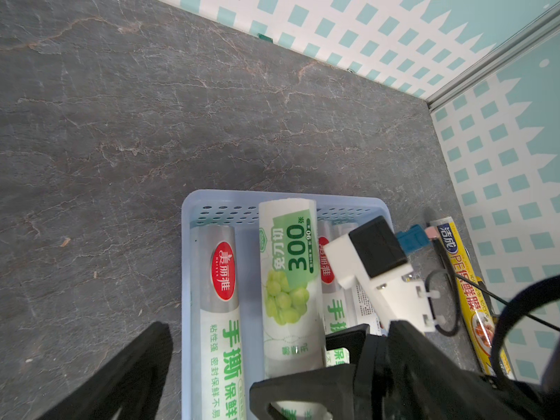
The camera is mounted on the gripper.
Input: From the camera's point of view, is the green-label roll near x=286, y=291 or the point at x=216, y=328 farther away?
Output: the point at x=216, y=328
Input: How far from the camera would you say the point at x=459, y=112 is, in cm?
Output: It's roughly 64 centimetres from the lens.
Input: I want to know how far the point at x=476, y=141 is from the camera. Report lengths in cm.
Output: Somewhere near 61 centimetres.
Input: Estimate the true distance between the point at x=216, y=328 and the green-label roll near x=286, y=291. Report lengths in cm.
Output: Just about 9 centimetres.
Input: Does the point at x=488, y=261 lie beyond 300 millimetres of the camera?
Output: Yes
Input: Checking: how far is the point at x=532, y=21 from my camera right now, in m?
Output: Approximately 0.50 metres.
